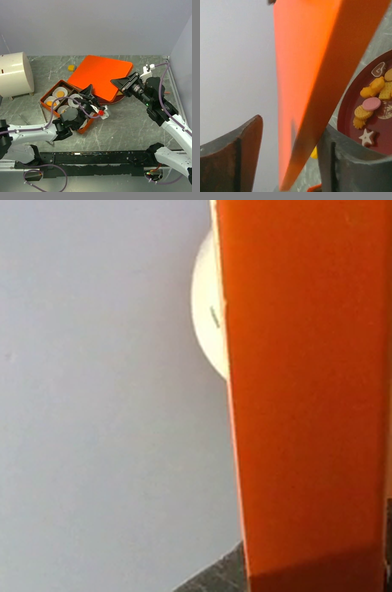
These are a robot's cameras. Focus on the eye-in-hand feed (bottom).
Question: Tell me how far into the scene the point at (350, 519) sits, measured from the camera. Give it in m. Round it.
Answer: 0.08 metres.

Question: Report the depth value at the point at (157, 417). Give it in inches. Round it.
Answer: 32 inches.

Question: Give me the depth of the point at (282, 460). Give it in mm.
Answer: 77 millimetres.

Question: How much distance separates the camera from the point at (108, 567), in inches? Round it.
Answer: 32 inches.

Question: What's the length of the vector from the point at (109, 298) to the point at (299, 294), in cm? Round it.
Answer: 76 centimetres.

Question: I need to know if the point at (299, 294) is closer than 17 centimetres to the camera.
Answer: Yes.

